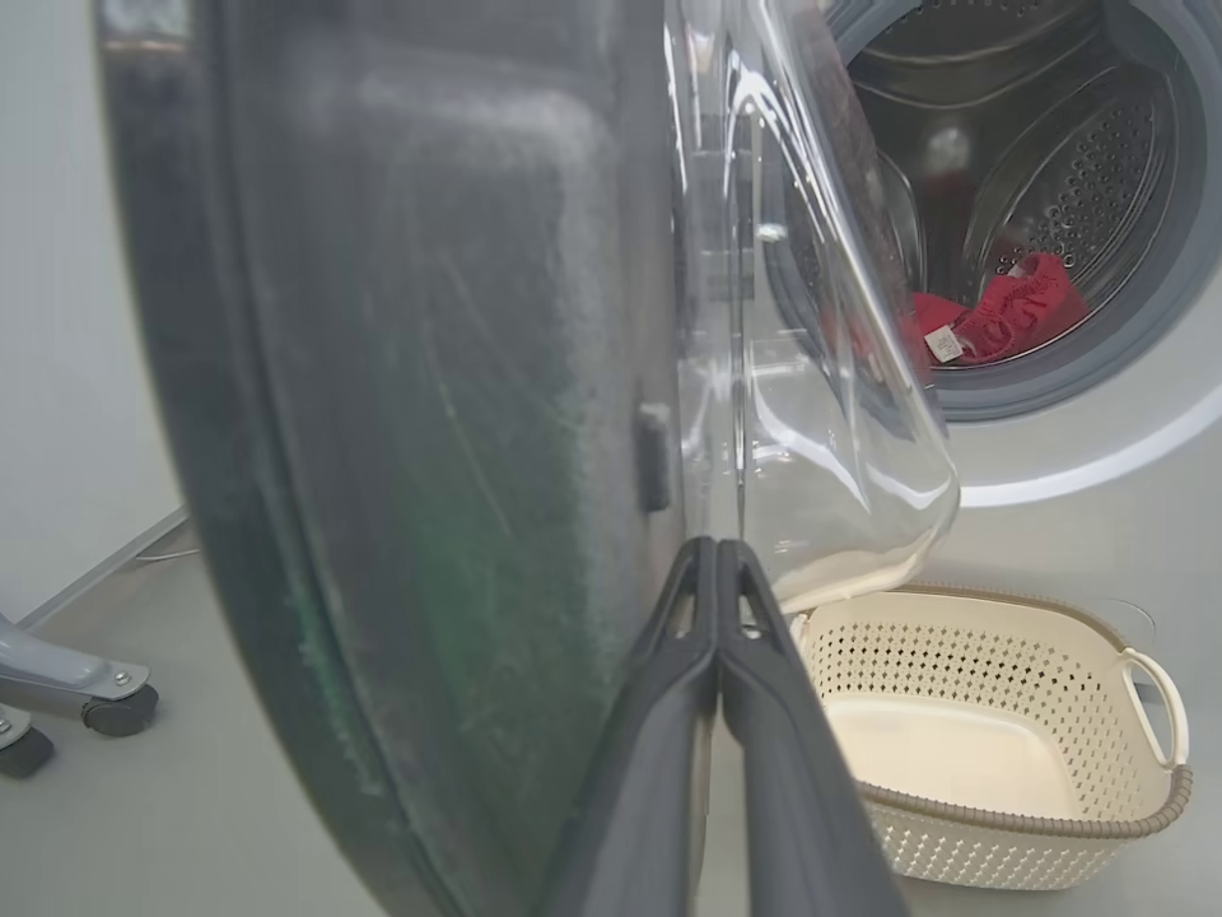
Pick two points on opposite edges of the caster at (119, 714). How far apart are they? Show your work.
Real size ~ 7.2 cm
Edge pixels: (84, 723), (156, 706)
Apparent size = sqrt((156 - 84)**2 + (723 - 706)**2) = 74 px
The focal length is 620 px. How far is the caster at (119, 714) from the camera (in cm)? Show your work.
Depth = focal length * real size / apparent size = 620 * 7.2 / 74 = 60.3 cm
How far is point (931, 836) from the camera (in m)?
0.378
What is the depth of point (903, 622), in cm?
55.9
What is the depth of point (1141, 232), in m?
0.439
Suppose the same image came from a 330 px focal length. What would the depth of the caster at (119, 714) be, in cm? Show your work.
Depth = focal length * real size / apparent size = 330 * 7.2 / 74 = 32.1 cm
